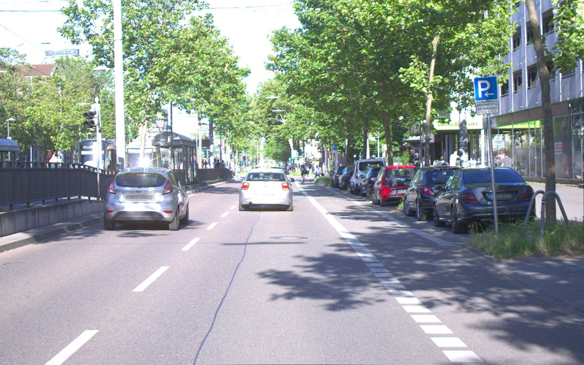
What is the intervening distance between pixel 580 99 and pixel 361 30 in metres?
20.7

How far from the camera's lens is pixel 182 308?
10729 mm

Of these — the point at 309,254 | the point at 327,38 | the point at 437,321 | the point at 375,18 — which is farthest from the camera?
the point at 327,38

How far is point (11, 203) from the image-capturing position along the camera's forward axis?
20550 millimetres

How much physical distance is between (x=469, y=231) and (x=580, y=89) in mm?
35444

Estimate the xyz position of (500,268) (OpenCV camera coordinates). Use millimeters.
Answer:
(3119, 1327, 15476)

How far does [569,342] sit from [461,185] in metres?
14.6

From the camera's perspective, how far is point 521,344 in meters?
8.91

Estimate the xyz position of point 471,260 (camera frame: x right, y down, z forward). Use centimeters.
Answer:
(287, 128, 1649)

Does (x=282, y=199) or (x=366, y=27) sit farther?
(x=366, y=27)

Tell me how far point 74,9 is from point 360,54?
1267 centimetres

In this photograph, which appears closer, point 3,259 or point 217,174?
point 3,259

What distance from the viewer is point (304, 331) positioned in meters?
9.32

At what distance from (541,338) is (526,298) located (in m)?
2.94

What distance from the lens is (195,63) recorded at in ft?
149

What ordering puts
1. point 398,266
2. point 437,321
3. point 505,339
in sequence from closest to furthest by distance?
point 505,339 → point 437,321 → point 398,266

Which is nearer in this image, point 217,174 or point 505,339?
point 505,339

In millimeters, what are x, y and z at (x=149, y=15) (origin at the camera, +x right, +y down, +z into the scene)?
(-6101, -7044, 45289)

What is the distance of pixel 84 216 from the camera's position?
1036 inches

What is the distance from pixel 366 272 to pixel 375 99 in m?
32.1

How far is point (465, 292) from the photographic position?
41.0 ft

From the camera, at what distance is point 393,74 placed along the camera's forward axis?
3941 cm

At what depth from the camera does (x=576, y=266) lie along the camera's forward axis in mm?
15207
